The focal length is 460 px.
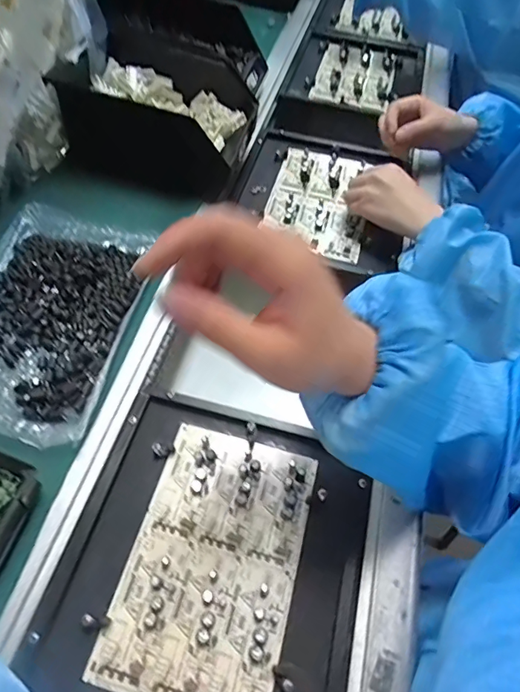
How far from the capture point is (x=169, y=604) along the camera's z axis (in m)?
0.358

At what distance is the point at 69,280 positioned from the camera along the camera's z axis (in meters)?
0.492

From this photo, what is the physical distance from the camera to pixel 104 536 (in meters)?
0.388

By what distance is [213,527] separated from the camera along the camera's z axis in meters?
0.393

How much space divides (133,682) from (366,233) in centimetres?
52.1

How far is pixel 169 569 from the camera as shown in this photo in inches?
14.66

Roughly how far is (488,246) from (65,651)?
53.2 centimetres

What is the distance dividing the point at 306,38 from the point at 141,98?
419mm

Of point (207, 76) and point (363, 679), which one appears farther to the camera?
point (207, 76)

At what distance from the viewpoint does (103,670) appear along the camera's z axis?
1.096ft

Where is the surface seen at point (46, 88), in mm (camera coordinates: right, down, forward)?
(-251, -302, 535)

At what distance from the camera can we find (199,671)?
337mm

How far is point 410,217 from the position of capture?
1.691 ft

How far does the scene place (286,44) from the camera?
2.746 ft

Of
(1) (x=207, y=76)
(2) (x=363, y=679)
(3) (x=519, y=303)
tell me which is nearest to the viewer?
(2) (x=363, y=679)

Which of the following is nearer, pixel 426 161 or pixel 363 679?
pixel 363 679

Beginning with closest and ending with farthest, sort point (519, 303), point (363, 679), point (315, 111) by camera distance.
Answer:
point (363, 679) → point (519, 303) → point (315, 111)

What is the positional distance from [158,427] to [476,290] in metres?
0.358

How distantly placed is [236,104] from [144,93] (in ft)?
0.405

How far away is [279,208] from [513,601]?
504 millimetres

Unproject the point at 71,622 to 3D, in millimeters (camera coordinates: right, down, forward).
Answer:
(-145, 213, 351)

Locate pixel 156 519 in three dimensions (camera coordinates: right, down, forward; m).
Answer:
(-0.089, 0.150, 0.394)

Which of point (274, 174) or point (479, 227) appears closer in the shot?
point (479, 227)
